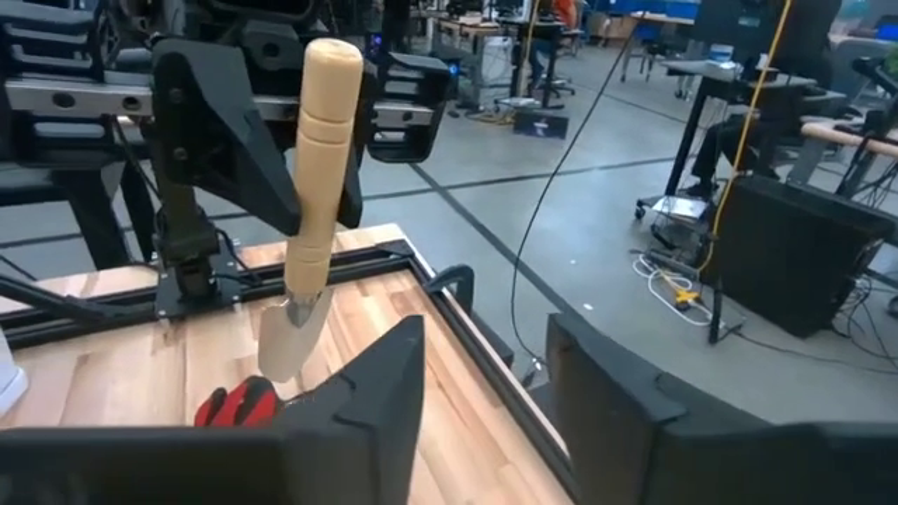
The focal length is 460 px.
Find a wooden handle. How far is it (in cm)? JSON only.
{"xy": [331, 68], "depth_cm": 12.8}
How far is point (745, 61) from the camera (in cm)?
223.2
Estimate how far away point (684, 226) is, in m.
2.687
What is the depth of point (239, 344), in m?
0.684
